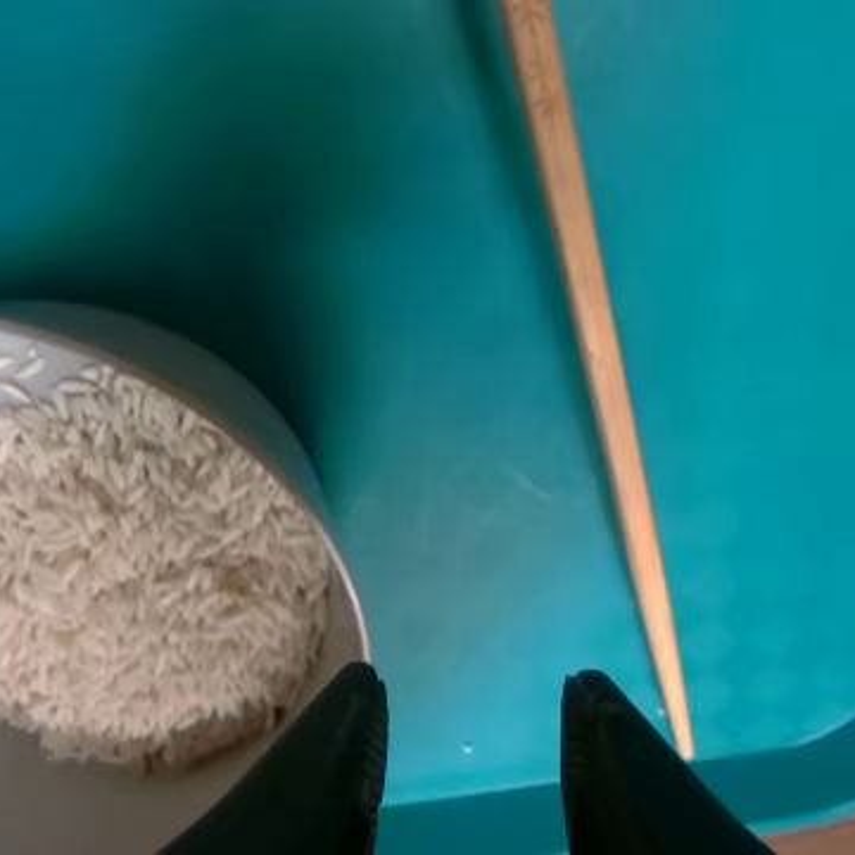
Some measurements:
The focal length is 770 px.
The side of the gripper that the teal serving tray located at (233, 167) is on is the left.
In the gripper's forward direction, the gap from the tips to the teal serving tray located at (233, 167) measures 74 millimetres.
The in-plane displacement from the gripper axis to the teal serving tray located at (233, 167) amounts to 43 millimetres to the left and 54 millimetres up.
